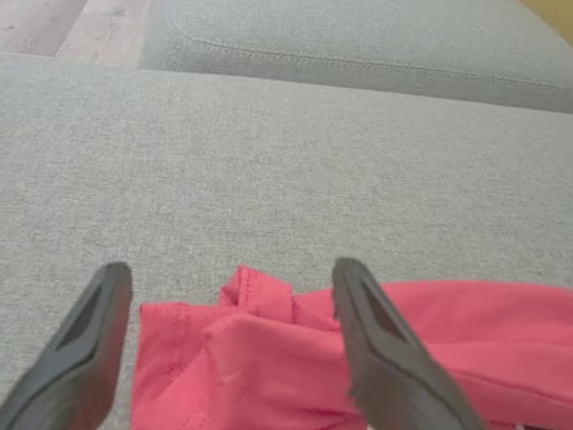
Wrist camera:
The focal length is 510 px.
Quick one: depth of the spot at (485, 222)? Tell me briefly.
Depth: 29 cm.
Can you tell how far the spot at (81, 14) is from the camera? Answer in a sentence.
It's roughly 141 cm from the lens.
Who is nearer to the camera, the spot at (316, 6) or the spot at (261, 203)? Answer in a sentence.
The spot at (261, 203) is nearer the lens.
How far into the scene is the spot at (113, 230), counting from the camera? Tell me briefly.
23 cm, roughly.
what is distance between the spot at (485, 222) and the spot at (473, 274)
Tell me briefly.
approx 5 cm
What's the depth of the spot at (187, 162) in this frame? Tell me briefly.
About 28 cm from the camera.
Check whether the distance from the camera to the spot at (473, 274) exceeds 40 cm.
No
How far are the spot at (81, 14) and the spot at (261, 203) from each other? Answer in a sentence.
I'd say 140 cm.
